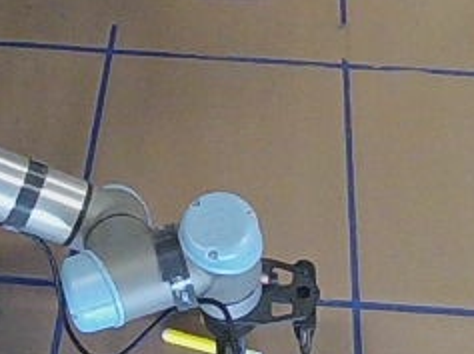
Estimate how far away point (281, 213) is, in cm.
108.5
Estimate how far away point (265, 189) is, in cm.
110.9
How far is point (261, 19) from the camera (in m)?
1.30
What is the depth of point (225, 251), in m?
0.68
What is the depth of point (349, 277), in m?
1.03
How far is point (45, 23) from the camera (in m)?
1.29
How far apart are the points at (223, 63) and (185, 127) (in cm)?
13.9
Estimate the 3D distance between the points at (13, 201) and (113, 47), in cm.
51.6
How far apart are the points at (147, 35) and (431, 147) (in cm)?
50.2
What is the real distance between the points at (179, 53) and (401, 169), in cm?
40.8
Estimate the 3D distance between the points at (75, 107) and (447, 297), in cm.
62.3
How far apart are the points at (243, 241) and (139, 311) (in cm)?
12.0
